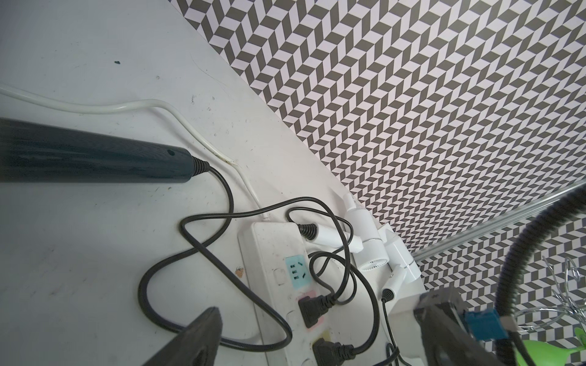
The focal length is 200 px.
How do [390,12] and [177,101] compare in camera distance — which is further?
[390,12]

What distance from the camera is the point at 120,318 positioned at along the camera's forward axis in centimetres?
13.7

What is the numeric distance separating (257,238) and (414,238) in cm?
83.7

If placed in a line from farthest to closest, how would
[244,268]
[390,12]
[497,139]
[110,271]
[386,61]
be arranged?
1. [497,139]
2. [386,61]
3. [390,12]
4. [244,268]
5. [110,271]

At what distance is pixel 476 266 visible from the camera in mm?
838

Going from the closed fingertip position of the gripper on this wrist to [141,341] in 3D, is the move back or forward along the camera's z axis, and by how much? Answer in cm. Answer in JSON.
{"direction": "forward", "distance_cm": 4.4}

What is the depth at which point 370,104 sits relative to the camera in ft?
1.647

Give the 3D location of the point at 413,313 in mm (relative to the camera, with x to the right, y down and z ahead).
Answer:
(69, 73, 138)

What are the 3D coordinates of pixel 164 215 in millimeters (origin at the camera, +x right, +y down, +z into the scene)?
(-136, 18, 191)

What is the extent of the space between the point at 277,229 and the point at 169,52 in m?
0.306

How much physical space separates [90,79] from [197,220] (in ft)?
0.541

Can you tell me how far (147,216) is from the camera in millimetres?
179

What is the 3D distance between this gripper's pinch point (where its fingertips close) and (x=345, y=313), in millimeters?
279

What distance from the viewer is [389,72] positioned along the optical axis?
45.8cm

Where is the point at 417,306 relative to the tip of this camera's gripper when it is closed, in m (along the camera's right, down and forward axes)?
(0.074, 0.020, 0.045)

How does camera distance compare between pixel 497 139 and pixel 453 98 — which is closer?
pixel 453 98

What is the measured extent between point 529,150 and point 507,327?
767mm

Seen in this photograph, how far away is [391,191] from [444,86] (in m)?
0.312

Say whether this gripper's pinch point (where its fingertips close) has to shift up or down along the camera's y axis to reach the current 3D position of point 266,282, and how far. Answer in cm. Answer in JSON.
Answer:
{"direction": "down", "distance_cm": 3.3}

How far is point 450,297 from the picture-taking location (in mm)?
135

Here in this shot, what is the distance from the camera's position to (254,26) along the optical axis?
1.295 ft

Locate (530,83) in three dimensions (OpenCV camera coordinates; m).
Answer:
(0.528, -0.255, 0.489)

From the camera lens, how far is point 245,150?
339mm

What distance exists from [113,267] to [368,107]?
525mm

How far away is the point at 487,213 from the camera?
81.1cm

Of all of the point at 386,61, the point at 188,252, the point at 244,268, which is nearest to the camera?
the point at 188,252
